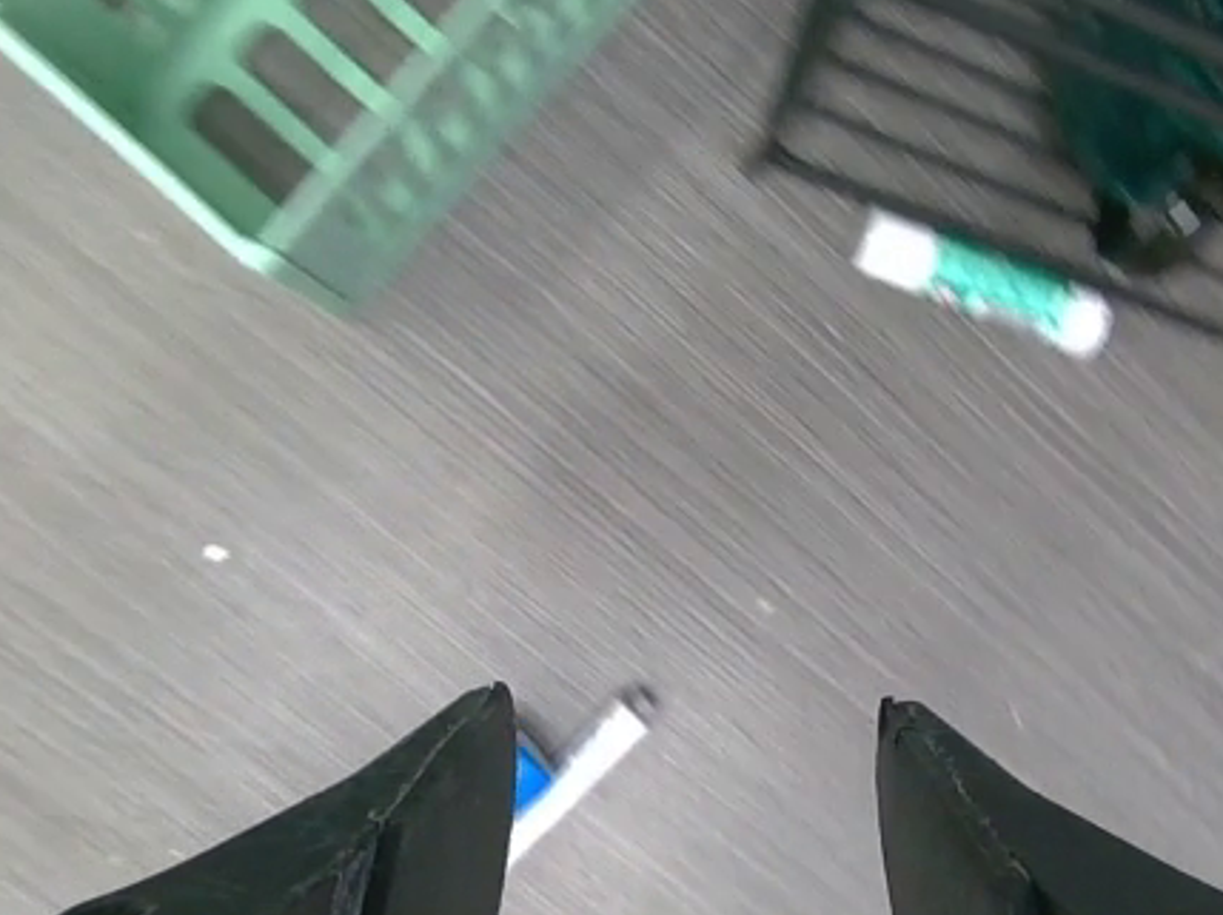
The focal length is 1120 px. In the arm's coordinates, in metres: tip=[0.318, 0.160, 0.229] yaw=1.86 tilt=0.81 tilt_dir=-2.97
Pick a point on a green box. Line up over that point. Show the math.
Green box: at (306, 66)
Spot straight below the gripper: (623, 596)
Offset right in the image ≈ -0.096 m
Offset up in the image ≈ 0.159 m
Image right, in the arm's axes = (cos(yaw), sin(yaw)) = (cos(1.86), sin(1.86)) = (-0.285, 0.958)
Image up, in the arm's axes = (-sin(yaw), cos(yaw)) = (-0.958, -0.285)
Move = offset right × image right + offset up × image up = -0.096 × (-0.285, 0.958) + 0.159 × (-0.958, -0.285) = (-0.125, -0.137) m
New position = tip + move = (0.318, 0.160) + (-0.125, -0.137) = (0.193, 0.023) m
Distance to move = √((-0.125)² + (-0.137)²) = 0.185 m
Lined up before the move (within 0.02 m)? 0.185 ≥ 0.02, so no
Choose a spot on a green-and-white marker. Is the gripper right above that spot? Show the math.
Green-and-white marker: at (902, 252)
Spot straight below the gripper: (623, 596)
Offset right in the image ≈ 0.083 m
Offset up in the image ≈ 0.108 m
Image right, in the arm's axes = (cos(yaw), sin(yaw)) = (cos(1.86), sin(1.86)) = (-0.285, 0.958)
Image up, in the arm's axes = (-sin(yaw), cos(yaw)) = (-0.958, -0.285)
Move = offset right × image right + offset up × image up = 0.083 × (-0.285, 0.958) + 0.108 × (-0.958, -0.285) = (-0.127, 0.049) m
New position = tip + move = (0.318, 0.160) + (-0.127, 0.049) = (0.191, 0.209) m
Distance to move = √((-0.127)² + 0.049²) = 0.136 m
Lined up (within 0.02 m)? 0.136 ≥ 0.02, so no
